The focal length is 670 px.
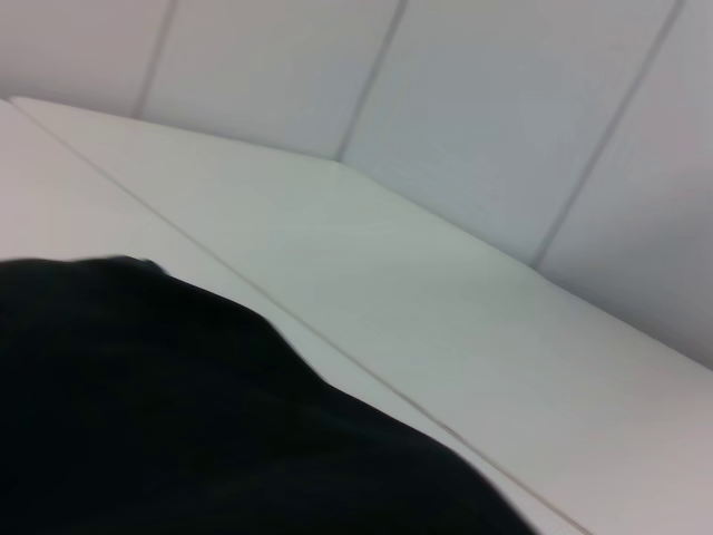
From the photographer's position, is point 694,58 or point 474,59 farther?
point 474,59

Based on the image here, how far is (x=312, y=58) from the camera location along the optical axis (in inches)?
40.03

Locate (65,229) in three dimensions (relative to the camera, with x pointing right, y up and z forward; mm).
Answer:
(-198, 26, 451)

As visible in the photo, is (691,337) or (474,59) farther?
(474,59)

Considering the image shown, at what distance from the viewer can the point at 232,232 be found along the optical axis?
0.592 meters

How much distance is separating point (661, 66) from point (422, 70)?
0.354m

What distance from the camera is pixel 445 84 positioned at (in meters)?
1.057

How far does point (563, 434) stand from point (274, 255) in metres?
0.272

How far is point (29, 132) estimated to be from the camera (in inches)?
24.79

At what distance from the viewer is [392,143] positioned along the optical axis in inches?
43.83

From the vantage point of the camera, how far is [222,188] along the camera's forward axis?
2.365ft

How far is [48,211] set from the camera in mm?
470

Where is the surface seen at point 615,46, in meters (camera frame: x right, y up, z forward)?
(0.339, 0.299, 0.916)

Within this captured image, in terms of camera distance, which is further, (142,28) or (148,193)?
(142,28)

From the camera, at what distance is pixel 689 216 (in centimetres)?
88.3

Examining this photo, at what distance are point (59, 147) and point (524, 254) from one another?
647mm

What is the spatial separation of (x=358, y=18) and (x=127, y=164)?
51.8 cm
